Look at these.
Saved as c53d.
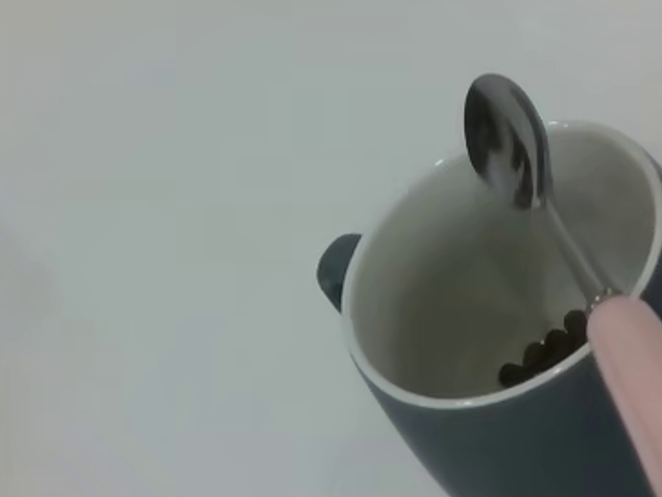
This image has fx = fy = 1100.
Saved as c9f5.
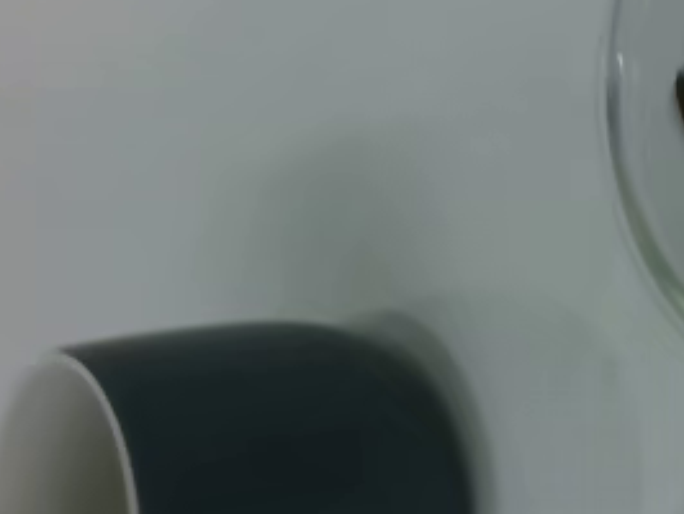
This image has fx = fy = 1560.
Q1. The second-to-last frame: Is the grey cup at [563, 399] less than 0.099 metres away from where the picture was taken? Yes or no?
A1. no

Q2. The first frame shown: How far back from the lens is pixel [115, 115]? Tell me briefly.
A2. The depth at pixel [115, 115] is 0.570 metres.

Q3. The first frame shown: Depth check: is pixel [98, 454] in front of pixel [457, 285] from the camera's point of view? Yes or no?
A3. no

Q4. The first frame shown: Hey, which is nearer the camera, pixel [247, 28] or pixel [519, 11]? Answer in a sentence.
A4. Weighing pixel [247, 28] against pixel [519, 11] for camera distance, the nearer is pixel [519, 11].

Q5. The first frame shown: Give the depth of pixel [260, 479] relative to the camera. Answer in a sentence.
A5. Seen from the camera, pixel [260, 479] lies at a depth of 0.370 metres.

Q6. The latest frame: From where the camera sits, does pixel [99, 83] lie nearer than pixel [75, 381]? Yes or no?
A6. no

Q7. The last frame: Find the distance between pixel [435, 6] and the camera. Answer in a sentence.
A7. Relative to the camera, pixel [435, 6] sits at a depth of 0.384 metres.

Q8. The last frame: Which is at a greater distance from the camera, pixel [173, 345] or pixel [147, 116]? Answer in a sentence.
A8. Between pixel [173, 345] and pixel [147, 116], the one lying at greater depth is pixel [147, 116].

